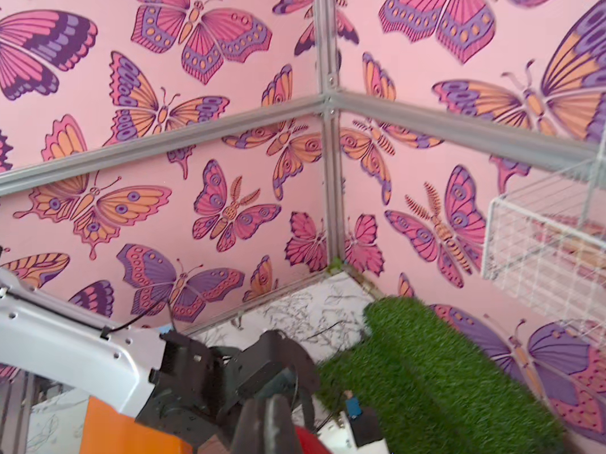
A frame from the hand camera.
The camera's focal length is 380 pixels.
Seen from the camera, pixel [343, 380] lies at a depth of 692 millimeters.
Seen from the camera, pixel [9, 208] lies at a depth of 622 millimeters.
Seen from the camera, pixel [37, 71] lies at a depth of 572 millimeters.
